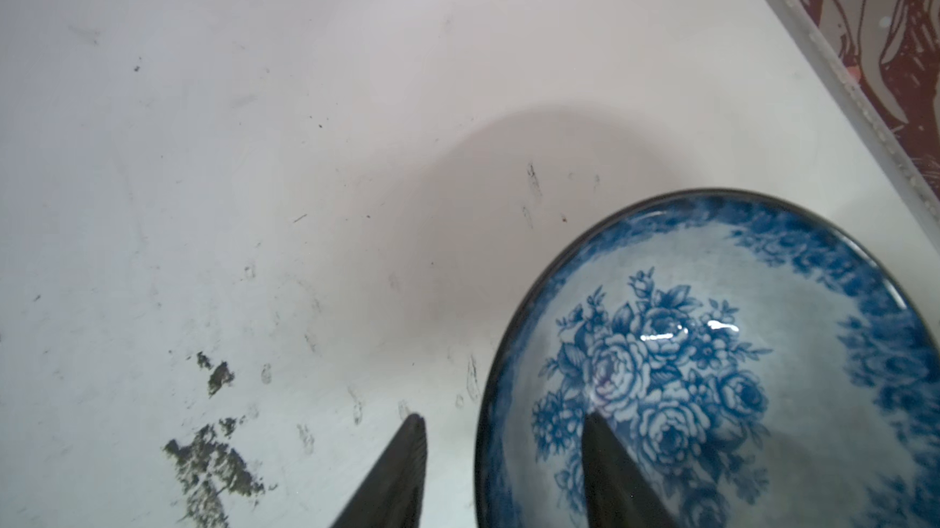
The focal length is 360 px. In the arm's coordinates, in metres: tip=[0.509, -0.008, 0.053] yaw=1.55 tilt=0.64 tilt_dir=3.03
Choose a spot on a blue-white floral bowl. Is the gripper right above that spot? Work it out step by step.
Blue-white floral bowl: at (774, 354)
Where the gripper would land: (501, 431)
Gap right in the picture ≈ 0.082 m
Gap up in the picture ≈ 0.016 m
Picture right, in the arm's axes = (cos(yaw), sin(yaw)) = (cos(1.55), sin(1.55)) = (0.021, 1.000)
Picture up, in the arm's axes = (-sin(yaw), cos(yaw)) = (-1.000, 0.021)
Move = gap right × picture right + gap up × picture up = 0.082 × (0.021, 1.000) + 0.016 × (-1.000, 0.021) = (-0.014, 0.082) m
Goal = tip + move = (0.509, -0.008) + (-0.014, 0.082) = (0.495, 0.074) m
Length of the move = √((-0.014)² + 0.082²) = 0.083 m
Lined up (within 0.02 m)? 0.083 ≥ 0.02, so no
